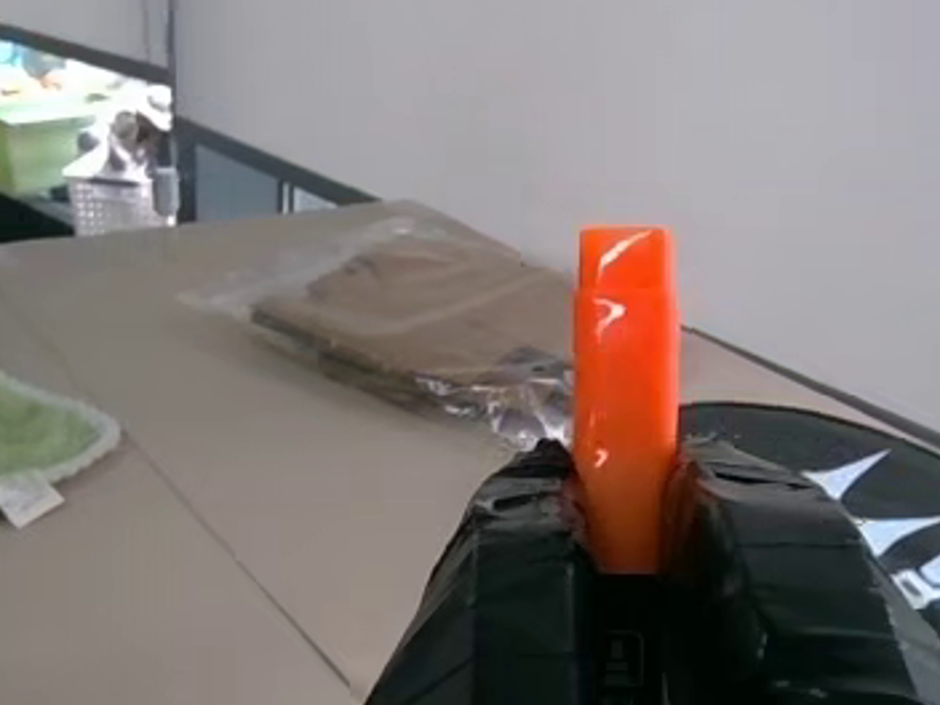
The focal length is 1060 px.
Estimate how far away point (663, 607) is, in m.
0.087
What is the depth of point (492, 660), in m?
0.064
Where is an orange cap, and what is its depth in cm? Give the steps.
Location: (623, 383)
Endpoints: (627, 228), (627, 572)
Span in pixels = 572 - 228 = 344 px
Physical span ≈ 3.2 cm
Distance = focal length × physical span / span in pixels = 1060 × 3.2 / 344 = 9.9 cm
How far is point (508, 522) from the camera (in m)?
0.081
